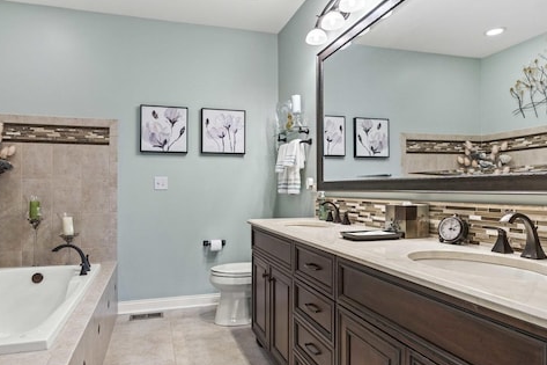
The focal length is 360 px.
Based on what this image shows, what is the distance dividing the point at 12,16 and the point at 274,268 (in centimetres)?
288

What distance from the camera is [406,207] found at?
1711mm

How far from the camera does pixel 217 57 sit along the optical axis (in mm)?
3416

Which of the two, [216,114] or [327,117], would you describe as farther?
[216,114]

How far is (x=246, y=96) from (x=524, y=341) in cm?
308

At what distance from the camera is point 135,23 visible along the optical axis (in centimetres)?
320

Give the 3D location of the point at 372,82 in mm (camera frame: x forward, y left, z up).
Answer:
(2119, -550, 550)

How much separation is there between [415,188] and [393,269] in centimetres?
83

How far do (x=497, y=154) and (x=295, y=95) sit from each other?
1901 millimetres

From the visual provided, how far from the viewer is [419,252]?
4.41 ft

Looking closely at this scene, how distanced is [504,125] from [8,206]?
3.28 m

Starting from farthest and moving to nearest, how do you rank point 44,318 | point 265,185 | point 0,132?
1. point 265,185
2. point 0,132
3. point 44,318

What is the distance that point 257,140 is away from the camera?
3.51 metres

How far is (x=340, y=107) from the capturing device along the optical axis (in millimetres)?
2434

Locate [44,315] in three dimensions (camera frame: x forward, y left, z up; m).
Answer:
(2.29, 1.54, -0.89)

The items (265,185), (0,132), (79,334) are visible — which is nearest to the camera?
(79,334)

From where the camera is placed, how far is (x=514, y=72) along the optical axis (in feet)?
4.40

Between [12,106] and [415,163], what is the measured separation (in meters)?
3.01

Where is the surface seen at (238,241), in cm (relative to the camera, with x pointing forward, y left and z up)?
(341, 33, -56)

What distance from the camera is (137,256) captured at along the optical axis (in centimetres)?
310

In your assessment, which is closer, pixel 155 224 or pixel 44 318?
pixel 44 318

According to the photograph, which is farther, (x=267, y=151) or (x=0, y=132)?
(x=267, y=151)

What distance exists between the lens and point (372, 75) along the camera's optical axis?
6.95ft
